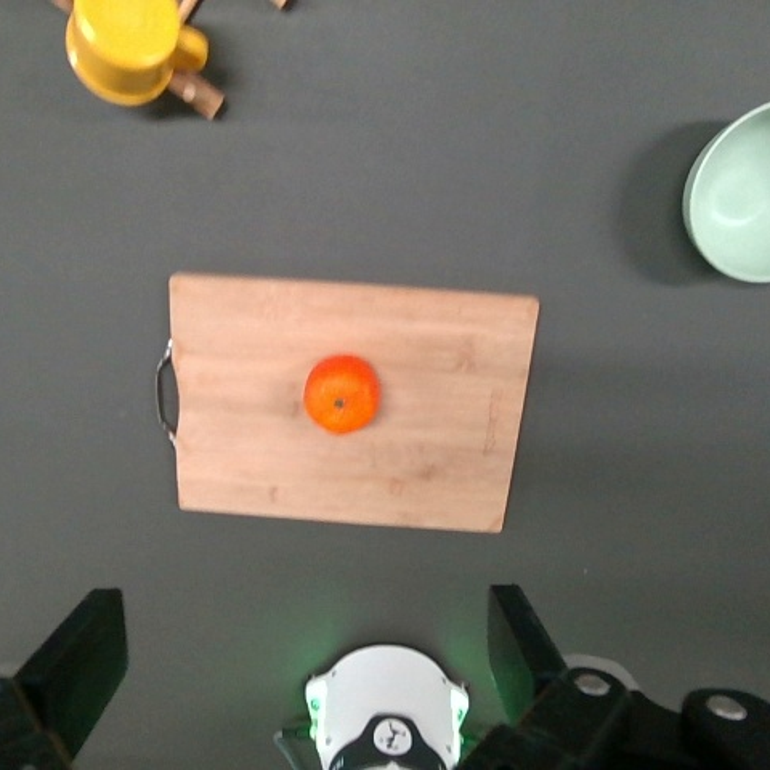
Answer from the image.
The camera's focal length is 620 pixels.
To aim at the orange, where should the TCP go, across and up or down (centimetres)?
0.4 right, then 3.2 up

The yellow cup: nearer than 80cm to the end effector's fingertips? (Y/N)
Y

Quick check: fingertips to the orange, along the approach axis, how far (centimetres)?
36.9

